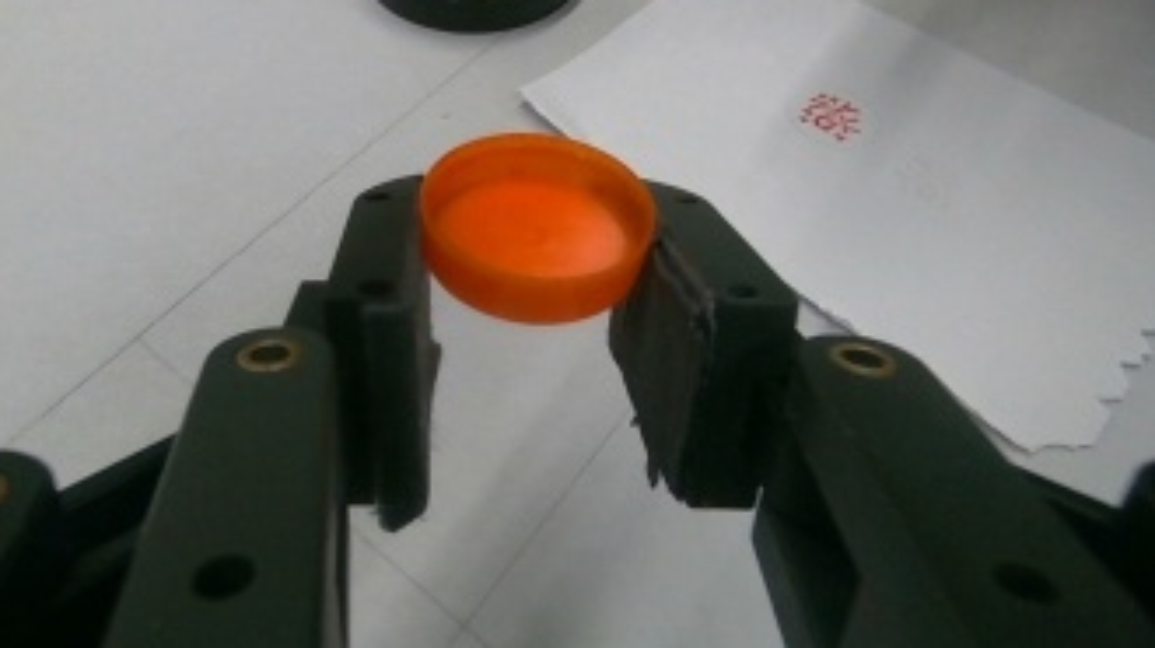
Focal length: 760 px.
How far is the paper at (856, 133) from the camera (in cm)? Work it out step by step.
Real span ≈ 14.7 cm
Endpoints: (657, 1), (1152, 331)
Span in the image = sqrt((1152 - 657)^2 + (331 - 1)^2) = 595 px
Depth = focal length * real span / span in the image = 760 * 14.7 / 595 = 18.8 cm
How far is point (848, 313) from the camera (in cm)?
16.7
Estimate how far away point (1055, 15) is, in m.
0.223
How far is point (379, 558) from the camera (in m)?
0.140
